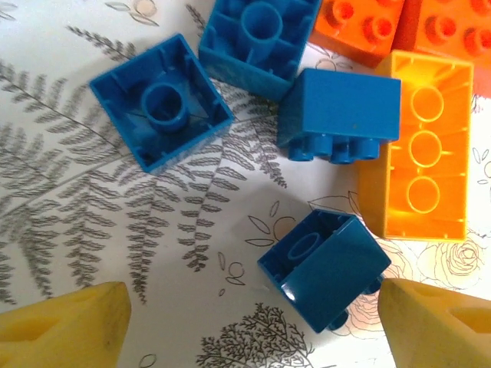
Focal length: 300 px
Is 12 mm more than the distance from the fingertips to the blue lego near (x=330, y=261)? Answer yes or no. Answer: No
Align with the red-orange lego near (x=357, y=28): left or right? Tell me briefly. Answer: Right, I think.
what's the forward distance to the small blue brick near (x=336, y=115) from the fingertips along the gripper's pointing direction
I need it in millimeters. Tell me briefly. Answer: About 19 mm along the axis.
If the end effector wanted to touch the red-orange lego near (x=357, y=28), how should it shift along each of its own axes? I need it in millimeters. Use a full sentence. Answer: It's 39 mm right, 76 mm up and 58 mm forward in the gripper's frame.
